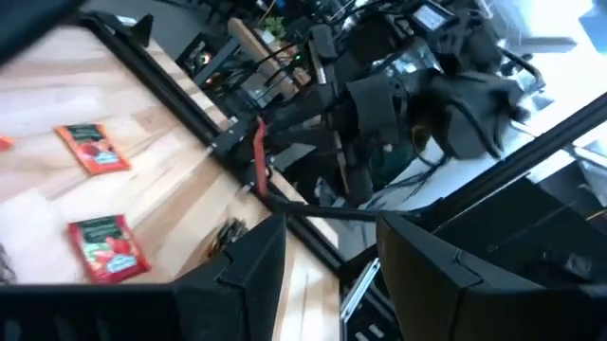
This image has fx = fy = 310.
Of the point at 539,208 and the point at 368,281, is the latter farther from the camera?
nope
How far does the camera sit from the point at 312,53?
approximately 0.311 m
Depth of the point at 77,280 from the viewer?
approximately 0.286 m
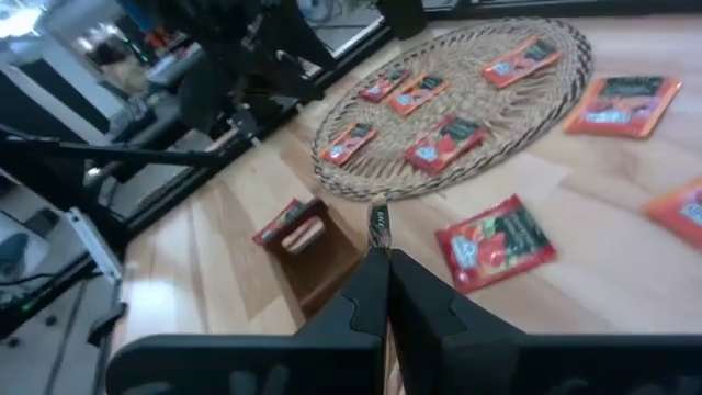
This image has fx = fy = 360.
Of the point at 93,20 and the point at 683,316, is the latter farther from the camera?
nope
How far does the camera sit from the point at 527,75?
approximately 0.403 m
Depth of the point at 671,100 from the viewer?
approximately 0.293 m
